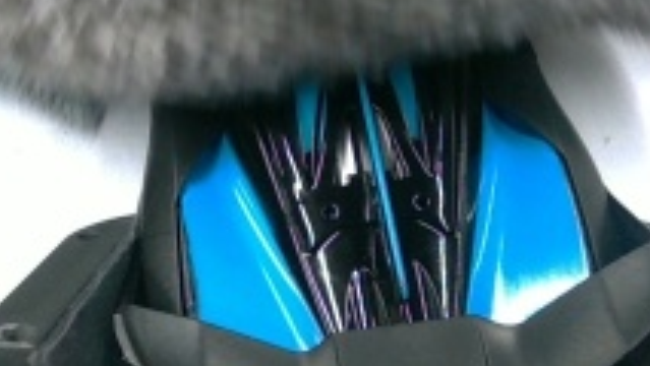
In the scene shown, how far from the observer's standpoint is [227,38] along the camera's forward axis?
89 mm

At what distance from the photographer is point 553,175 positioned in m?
0.085

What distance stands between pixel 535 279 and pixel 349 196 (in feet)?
0.080

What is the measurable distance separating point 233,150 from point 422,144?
0.025 m

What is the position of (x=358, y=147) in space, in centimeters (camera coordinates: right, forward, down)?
(0.4, 8.6, -0.4)

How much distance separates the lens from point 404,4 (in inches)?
3.48

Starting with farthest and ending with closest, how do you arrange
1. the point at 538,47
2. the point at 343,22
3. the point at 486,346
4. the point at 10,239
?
1. the point at 538,47
2. the point at 10,239
3. the point at 343,22
4. the point at 486,346

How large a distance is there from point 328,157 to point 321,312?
21 mm

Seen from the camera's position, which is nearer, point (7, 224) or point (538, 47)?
point (7, 224)

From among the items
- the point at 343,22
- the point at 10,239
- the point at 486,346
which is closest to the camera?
the point at 486,346

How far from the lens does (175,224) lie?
8.3 cm

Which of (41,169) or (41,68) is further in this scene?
(41,169)

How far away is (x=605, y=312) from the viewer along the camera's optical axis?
2.85 inches

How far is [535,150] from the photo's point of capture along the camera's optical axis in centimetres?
8.6

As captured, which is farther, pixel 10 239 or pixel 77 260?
pixel 10 239

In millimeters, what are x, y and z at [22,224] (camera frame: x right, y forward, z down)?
(-55, 119, 8)

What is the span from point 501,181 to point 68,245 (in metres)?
0.055

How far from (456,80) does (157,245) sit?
0.147 feet

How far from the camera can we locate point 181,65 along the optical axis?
0.090 metres

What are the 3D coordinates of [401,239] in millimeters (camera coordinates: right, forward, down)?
(9, 81, 7)

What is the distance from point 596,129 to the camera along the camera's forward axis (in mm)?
130

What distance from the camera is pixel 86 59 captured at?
0.090 m

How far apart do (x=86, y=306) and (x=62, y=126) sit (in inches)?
2.72
